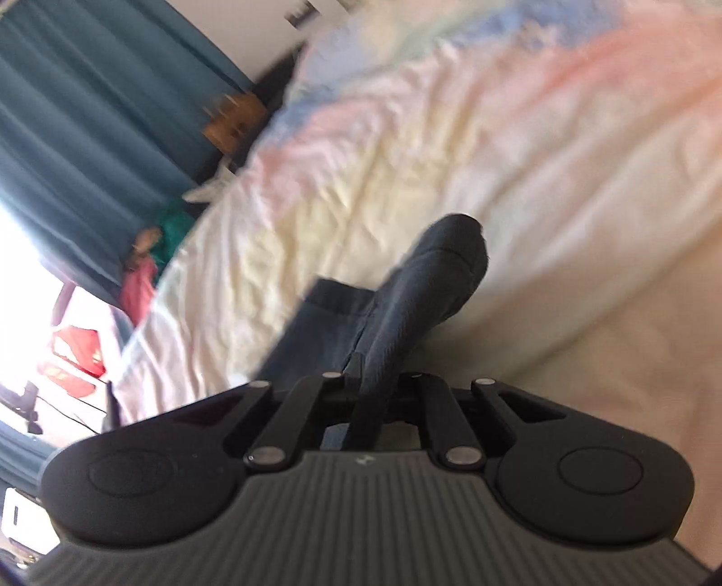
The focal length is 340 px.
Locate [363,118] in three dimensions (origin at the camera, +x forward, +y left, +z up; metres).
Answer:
(0.483, 0.008, 0.254)

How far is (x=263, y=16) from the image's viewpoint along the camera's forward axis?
1.19 m

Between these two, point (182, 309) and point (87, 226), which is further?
point (87, 226)

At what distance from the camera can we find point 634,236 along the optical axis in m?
0.15

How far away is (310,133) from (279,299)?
1.211 feet

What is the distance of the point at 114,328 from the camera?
1.13 meters

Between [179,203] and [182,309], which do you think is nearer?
[182,309]

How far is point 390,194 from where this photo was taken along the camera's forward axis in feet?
1.15

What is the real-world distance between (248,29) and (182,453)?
1922 millimetres

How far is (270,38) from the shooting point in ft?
4.34

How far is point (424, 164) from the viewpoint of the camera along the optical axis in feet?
1.10

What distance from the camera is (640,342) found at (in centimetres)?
13.1

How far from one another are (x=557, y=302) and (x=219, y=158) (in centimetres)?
182.0

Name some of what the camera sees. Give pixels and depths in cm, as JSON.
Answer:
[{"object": "pale bed", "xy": [520, 149], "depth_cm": 25.0}]

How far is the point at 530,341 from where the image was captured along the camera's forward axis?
17.4 centimetres

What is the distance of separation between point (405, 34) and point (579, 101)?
452 millimetres

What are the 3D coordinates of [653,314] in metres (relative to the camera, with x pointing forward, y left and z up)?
(0.132, -0.154, -0.018)

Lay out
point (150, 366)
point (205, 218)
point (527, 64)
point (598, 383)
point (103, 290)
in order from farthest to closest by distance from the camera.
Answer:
point (103, 290), point (205, 218), point (150, 366), point (527, 64), point (598, 383)
